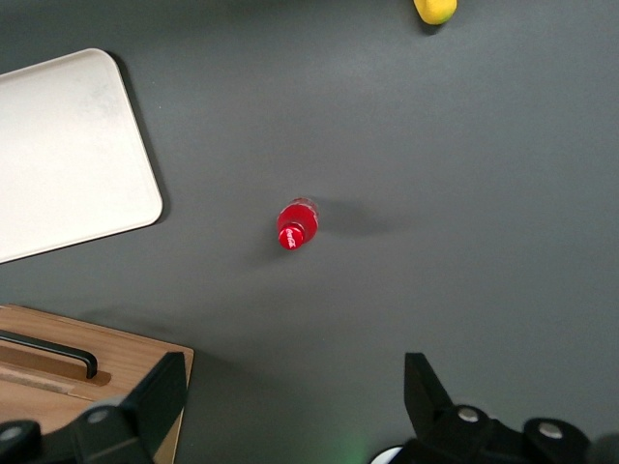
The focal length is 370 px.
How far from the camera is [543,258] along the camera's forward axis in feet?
1.929

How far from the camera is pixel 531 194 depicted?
56.8 centimetres

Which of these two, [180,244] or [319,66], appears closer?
[319,66]

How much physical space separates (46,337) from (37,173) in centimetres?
25.9

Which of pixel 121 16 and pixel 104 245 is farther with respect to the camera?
pixel 104 245

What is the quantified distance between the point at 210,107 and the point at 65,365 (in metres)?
0.428

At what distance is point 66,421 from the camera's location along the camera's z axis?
443 millimetres

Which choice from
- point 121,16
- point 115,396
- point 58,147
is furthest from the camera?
point 58,147

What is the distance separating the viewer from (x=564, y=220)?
57.5cm

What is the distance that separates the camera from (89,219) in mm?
595

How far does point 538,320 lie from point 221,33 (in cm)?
66.8

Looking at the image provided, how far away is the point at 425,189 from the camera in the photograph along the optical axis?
572 millimetres

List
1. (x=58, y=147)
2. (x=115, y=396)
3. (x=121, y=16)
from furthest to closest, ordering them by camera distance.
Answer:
1. (x=58, y=147)
2. (x=121, y=16)
3. (x=115, y=396)

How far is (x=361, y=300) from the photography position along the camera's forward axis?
61.0 centimetres

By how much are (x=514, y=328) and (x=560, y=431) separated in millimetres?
604

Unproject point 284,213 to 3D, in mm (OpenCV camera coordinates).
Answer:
(-37, -25, 478)

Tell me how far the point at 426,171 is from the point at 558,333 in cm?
35.6

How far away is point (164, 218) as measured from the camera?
1.946 feet

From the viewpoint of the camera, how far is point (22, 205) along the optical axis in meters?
0.592

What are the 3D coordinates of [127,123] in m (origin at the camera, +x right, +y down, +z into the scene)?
(-0.284, -0.167, 0.563)

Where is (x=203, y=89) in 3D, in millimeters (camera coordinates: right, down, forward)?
(-164, -213, 550)

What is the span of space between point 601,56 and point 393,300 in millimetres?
465
